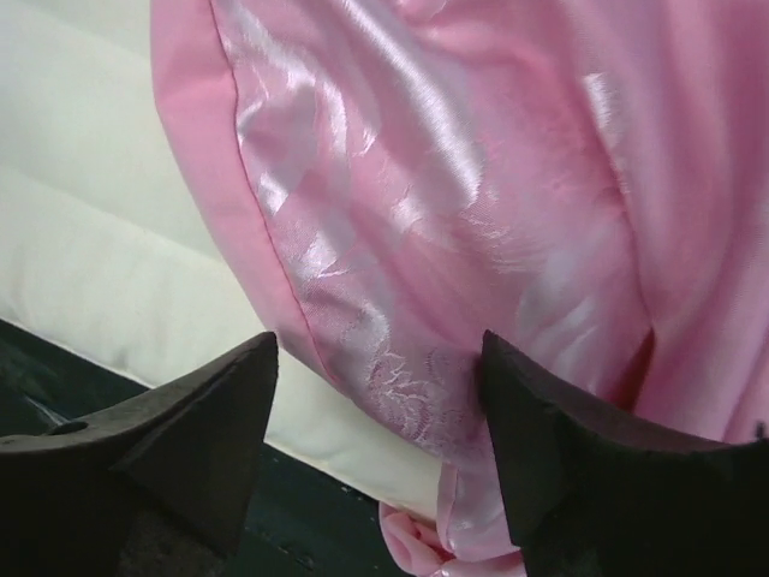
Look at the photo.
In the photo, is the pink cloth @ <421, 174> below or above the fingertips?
The pink cloth @ <421, 174> appears above the fingertips in the photo.
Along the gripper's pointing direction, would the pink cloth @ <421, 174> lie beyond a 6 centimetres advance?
no
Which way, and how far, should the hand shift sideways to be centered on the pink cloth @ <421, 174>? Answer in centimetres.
For the pink cloth @ <421, 174>: 1.4 centimetres right.
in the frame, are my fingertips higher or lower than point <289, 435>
The fingertips are higher in the frame.
